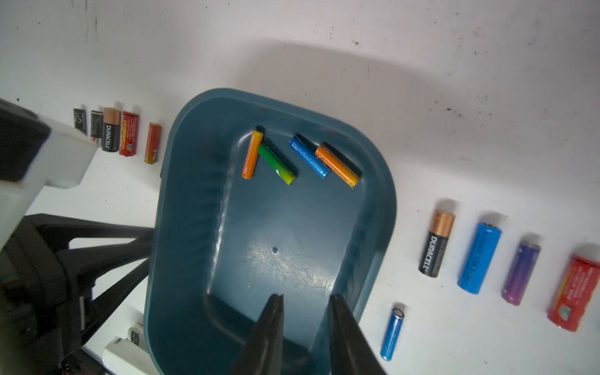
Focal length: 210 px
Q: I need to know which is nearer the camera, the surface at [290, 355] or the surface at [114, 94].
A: surface at [290, 355]
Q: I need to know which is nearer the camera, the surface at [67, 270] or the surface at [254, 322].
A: surface at [67, 270]
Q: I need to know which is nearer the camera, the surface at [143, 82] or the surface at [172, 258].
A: surface at [172, 258]
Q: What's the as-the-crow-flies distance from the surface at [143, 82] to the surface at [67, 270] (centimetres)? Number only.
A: 18.5
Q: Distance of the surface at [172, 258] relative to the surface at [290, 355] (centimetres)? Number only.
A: 14.6
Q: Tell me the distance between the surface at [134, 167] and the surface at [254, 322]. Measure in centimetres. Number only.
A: 21.8
